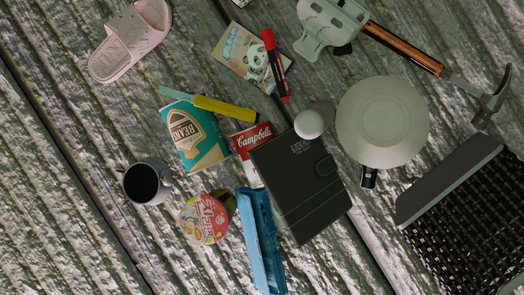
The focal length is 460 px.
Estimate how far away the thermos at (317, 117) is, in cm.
84.3
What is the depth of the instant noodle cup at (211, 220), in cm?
94.8
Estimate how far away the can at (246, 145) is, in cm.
93.6
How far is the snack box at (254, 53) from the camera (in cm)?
94.3
